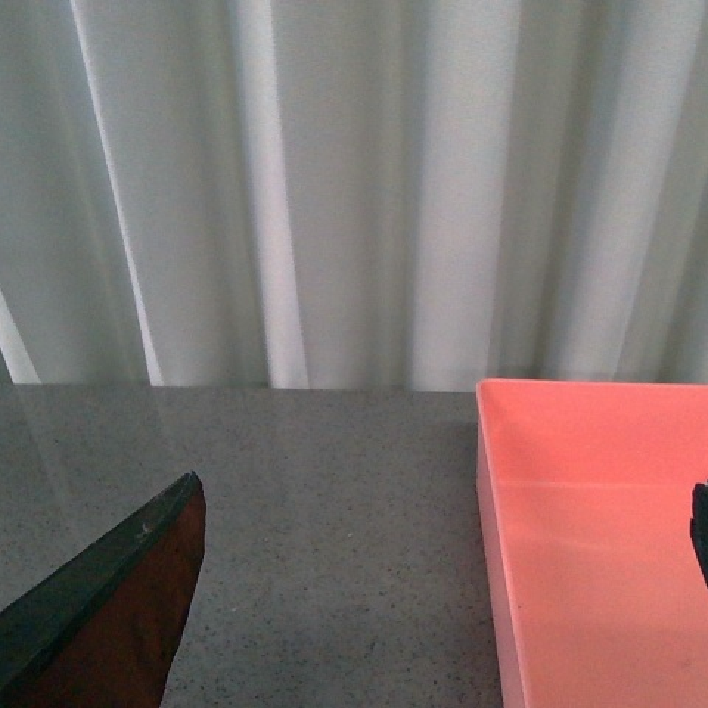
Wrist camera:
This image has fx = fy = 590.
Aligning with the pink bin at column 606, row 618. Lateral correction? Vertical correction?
Right: 0.143 metres; down: 0.291 metres.
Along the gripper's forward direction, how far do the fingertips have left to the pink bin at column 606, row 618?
About 0.188 metres.
